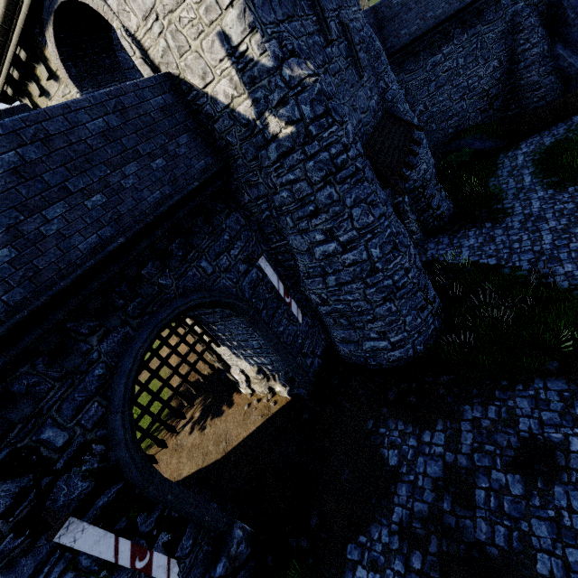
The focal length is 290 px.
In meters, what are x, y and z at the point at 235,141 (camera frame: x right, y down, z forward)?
(-1.54, -4.22, 8.27)

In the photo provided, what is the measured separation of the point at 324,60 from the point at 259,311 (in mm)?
7952

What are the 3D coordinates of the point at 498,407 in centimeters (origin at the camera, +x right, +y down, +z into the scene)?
(568, 323, 785)

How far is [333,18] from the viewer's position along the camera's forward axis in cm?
969

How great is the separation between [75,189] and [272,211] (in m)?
5.32

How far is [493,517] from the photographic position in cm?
634

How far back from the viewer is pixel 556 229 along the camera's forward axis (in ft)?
37.0

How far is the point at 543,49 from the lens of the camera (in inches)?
692

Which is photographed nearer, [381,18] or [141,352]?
[141,352]

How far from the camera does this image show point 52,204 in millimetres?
5246

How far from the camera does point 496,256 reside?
1191 cm

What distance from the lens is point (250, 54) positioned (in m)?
6.64

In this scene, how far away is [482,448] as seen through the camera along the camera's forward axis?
735cm

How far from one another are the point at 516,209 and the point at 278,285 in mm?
12162

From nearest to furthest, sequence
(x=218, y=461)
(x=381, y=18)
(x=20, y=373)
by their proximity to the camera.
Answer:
(x=20, y=373), (x=218, y=461), (x=381, y=18)

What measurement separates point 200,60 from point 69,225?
5150 millimetres

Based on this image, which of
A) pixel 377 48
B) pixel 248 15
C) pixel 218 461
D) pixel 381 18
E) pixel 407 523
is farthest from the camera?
pixel 381 18

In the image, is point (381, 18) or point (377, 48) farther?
point (381, 18)

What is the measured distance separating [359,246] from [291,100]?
4144 mm

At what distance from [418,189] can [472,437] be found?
1146cm

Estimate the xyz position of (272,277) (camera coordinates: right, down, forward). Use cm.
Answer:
(-53, -36, 909)

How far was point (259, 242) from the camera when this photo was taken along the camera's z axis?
1026 centimetres
